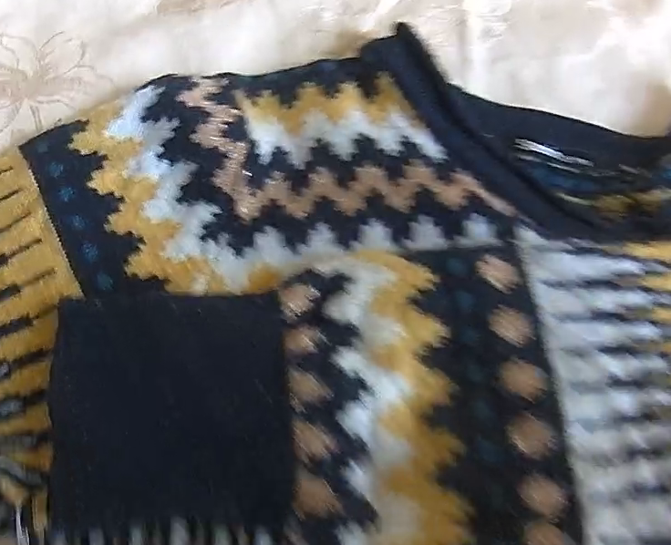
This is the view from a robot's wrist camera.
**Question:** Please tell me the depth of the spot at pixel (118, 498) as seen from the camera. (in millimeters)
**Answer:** 158 mm

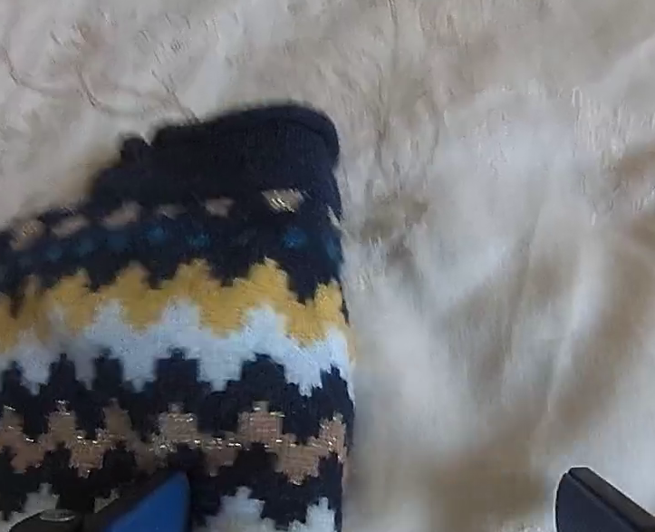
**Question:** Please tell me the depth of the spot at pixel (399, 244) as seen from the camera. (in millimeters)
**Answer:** 189 mm

